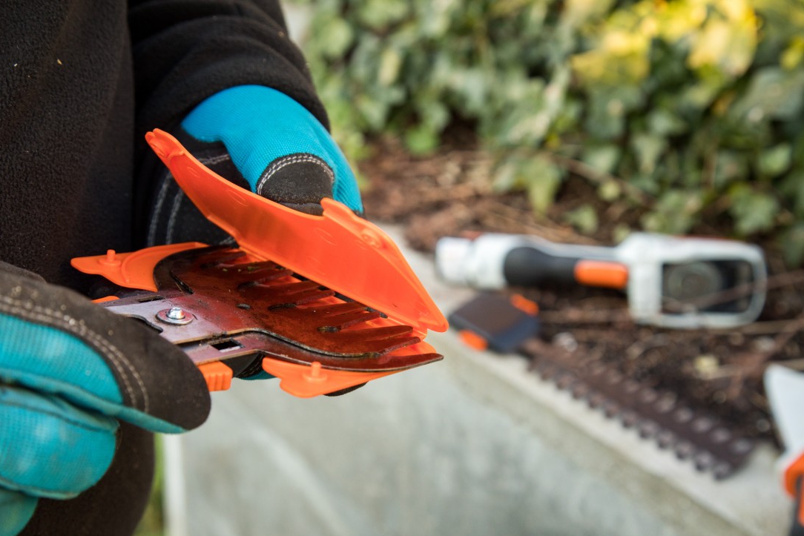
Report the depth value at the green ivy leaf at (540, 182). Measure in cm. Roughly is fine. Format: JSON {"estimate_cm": 117}
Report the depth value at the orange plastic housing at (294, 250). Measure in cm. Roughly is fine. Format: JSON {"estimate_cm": 55}
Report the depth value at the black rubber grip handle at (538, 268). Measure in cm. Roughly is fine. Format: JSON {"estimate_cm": 104}
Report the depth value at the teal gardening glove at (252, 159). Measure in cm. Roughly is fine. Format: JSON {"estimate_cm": 54}
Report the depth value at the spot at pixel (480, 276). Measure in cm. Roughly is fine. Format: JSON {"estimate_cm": 105}
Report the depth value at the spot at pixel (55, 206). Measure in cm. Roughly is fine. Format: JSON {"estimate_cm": 53}
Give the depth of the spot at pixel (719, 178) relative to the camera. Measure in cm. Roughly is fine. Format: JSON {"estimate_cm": 107}
